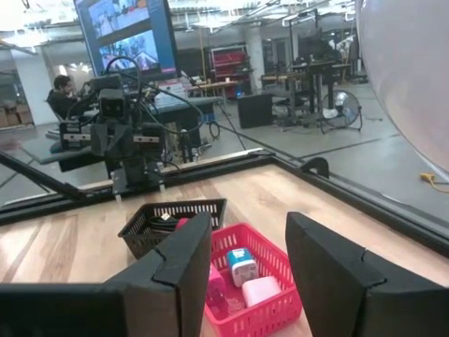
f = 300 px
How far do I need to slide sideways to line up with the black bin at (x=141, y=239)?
129 mm left

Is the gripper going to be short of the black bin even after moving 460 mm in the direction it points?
No

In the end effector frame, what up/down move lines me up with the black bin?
198 mm down

